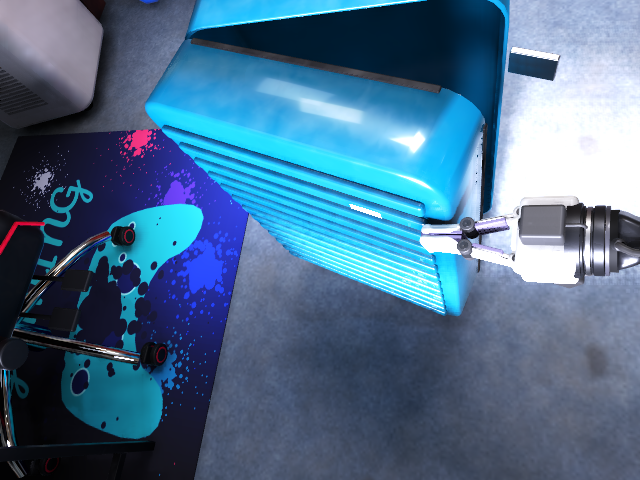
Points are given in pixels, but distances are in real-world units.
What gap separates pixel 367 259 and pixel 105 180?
3.448 ft

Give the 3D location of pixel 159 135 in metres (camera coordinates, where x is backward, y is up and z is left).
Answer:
(-1.483, 0.330, 0.506)

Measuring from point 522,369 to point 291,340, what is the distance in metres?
0.507

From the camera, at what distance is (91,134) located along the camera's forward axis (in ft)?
5.172

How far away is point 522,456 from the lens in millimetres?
902

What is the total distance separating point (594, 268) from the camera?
1.338 ft

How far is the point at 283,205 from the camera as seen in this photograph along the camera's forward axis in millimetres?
721

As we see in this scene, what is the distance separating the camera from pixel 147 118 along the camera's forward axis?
5.026 ft

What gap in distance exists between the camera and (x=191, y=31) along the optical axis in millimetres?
615

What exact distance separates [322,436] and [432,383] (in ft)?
0.868

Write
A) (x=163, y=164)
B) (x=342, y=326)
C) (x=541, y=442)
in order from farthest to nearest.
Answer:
(x=163, y=164)
(x=342, y=326)
(x=541, y=442)

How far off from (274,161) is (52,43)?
1.286 m

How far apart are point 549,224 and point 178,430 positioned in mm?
1004

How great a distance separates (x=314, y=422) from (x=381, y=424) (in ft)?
0.488

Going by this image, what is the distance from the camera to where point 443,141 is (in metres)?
0.454

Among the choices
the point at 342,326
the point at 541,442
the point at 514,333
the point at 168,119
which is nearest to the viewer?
the point at 168,119

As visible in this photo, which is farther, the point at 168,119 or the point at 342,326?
the point at 342,326

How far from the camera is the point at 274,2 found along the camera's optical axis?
0.580 meters

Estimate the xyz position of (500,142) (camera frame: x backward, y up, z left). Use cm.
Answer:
(-114.5, 23.8, -44.0)

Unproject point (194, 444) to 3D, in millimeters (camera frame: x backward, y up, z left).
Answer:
(-1093, -476, 292)

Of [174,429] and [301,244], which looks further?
[174,429]

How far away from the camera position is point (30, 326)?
3.849ft
